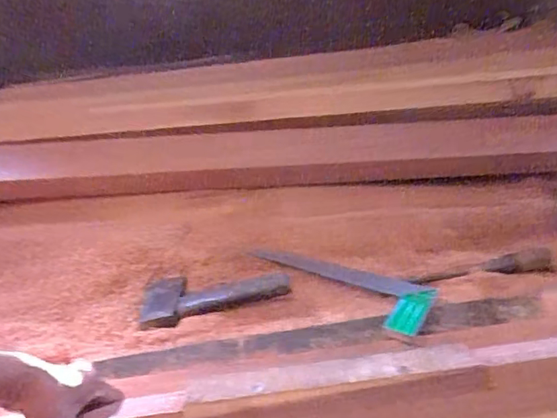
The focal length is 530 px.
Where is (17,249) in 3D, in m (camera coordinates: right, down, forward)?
(-0.456, 0.071, 0.912)

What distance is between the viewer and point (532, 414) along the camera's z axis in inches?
22.26

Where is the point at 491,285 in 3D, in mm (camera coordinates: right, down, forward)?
(296, 106, 747)

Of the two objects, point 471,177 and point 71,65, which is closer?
point 471,177

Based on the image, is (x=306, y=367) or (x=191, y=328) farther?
(x=191, y=328)

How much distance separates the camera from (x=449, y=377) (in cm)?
55.5

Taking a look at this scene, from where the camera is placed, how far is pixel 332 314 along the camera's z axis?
2.468ft

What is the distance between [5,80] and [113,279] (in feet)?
1.837

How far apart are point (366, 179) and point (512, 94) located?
1.052 feet

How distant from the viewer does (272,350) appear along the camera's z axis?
26.88 inches

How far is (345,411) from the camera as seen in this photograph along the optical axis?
0.562 meters

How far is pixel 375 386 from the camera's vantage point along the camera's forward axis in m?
0.556

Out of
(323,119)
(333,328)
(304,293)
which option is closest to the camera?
(333,328)

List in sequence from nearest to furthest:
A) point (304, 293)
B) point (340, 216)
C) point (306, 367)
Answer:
point (306, 367), point (304, 293), point (340, 216)

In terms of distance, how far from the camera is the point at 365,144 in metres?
0.941

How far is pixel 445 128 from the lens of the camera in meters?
0.969

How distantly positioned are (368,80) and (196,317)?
1.867 feet

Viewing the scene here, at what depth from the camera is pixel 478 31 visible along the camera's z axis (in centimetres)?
102.2

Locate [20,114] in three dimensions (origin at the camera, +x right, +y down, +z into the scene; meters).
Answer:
(-0.546, -0.200, 1.094)

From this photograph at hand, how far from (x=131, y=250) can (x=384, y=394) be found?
494 millimetres

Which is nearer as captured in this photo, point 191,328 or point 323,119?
point 191,328

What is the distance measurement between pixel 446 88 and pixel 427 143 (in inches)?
5.33

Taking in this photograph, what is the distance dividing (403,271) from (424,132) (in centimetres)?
29.6
